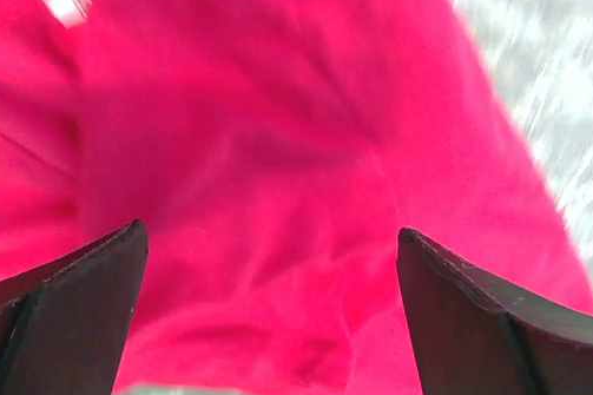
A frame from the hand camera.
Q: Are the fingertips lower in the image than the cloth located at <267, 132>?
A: Yes.
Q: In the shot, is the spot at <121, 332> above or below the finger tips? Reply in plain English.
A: In the shot, the spot at <121, 332> is below the finger tips.
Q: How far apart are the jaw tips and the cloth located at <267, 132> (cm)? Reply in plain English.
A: Straight-line range from the fingertips to the cloth located at <267, 132>: 5.2 cm.
